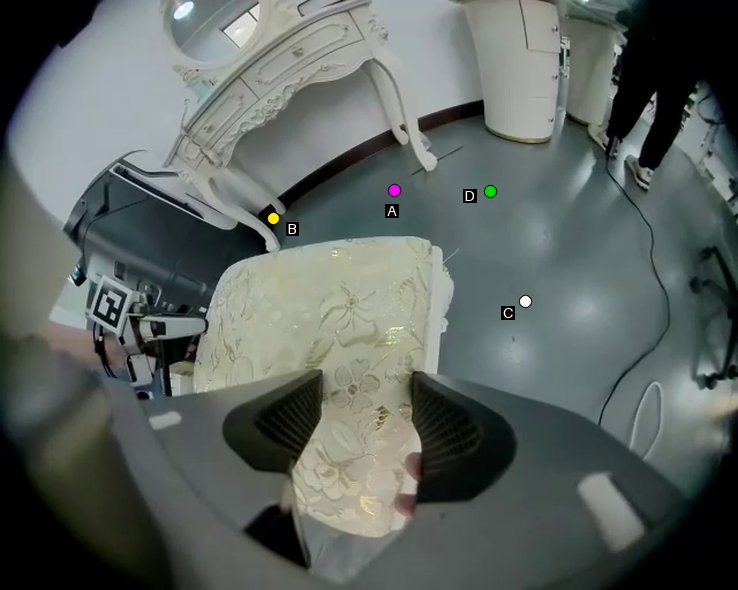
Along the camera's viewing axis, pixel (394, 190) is 758 mm out.
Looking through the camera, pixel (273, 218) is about 1196 mm away.
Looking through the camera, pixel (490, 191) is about 551 mm away.
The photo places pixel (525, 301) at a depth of 391 mm.
